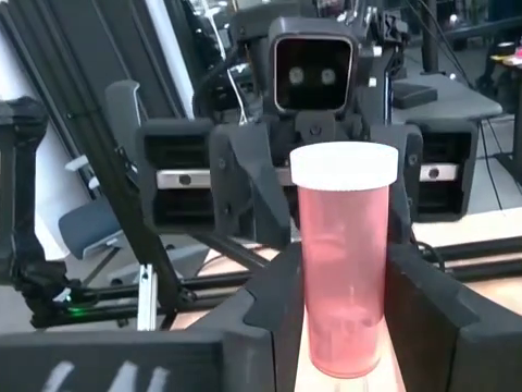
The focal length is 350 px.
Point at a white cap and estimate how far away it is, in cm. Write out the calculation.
Pixel: (338, 167)
Opposite edges: (290, 166), (397, 166)
Apparent span = 397 - 290 = 107 px
Actual span ≈ 2.7 cm
Distance = focal length × actual span / apparent span = 350 × 2.7 / 107 = 8.8 cm
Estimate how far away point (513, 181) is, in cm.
238.4
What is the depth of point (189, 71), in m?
3.21
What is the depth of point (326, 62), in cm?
18.1
